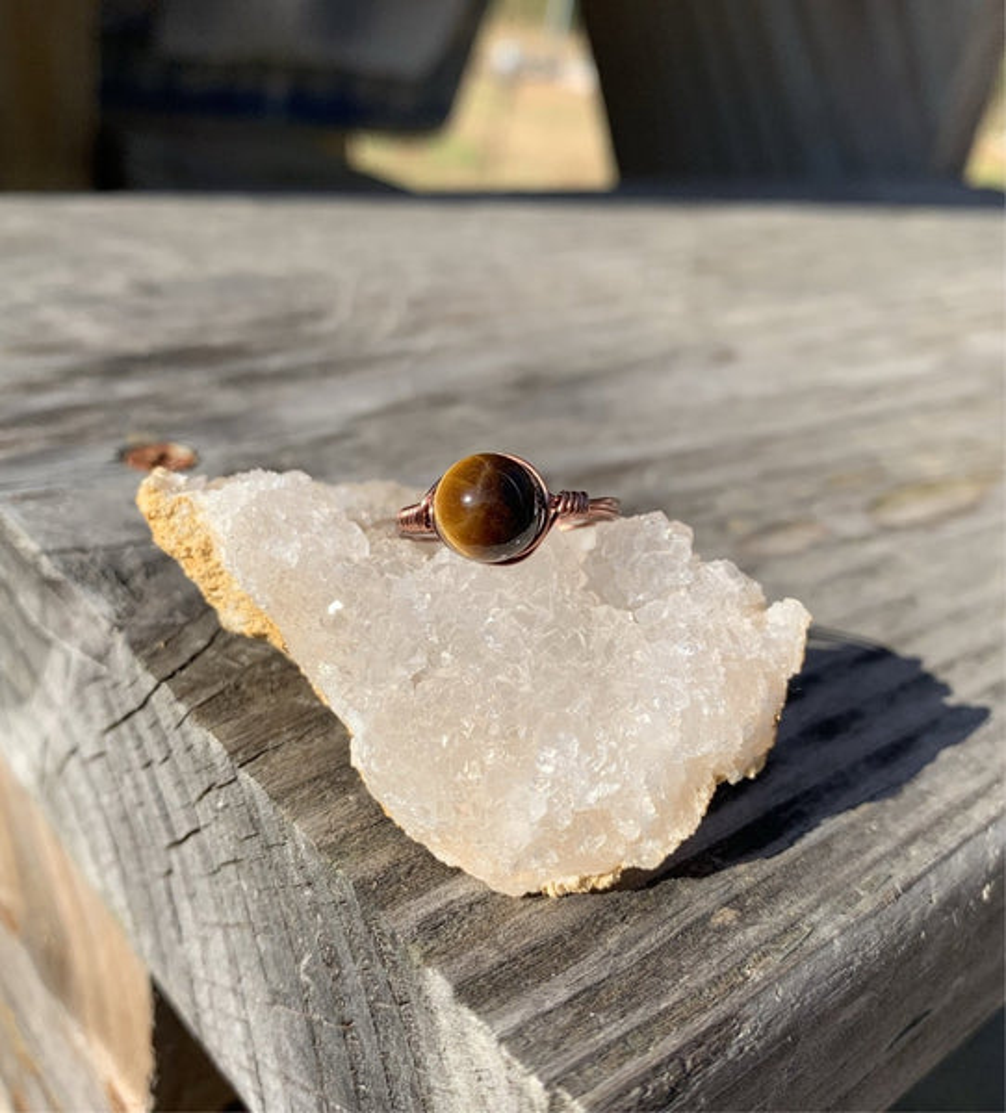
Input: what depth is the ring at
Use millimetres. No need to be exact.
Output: 141 mm.
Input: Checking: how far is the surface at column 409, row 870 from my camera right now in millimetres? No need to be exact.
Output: 138 mm.
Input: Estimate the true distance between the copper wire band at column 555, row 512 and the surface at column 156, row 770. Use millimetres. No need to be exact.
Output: 43 mm.
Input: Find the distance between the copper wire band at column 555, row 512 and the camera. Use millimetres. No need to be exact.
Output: 148 mm.
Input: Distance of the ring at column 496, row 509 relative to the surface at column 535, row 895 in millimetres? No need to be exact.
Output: 32 mm.
